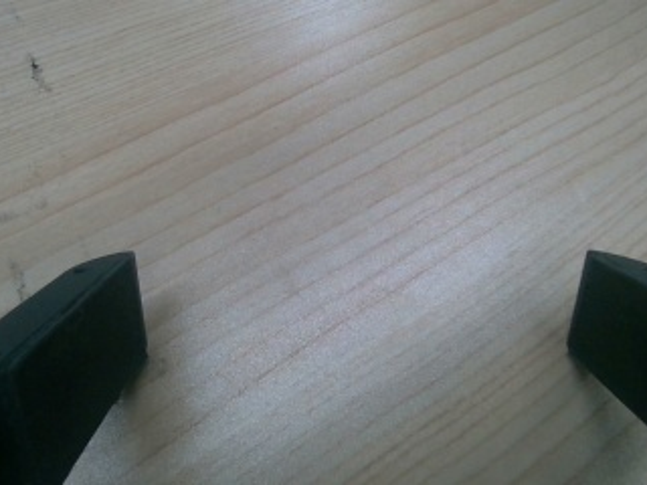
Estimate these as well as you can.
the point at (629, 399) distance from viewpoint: 80 millimetres.
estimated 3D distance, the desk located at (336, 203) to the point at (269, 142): 29 millimetres.
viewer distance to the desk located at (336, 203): 123 millimetres.
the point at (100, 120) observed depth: 133 millimetres.
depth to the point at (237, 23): 152 millimetres.
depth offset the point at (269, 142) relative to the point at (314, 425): 32 millimetres.
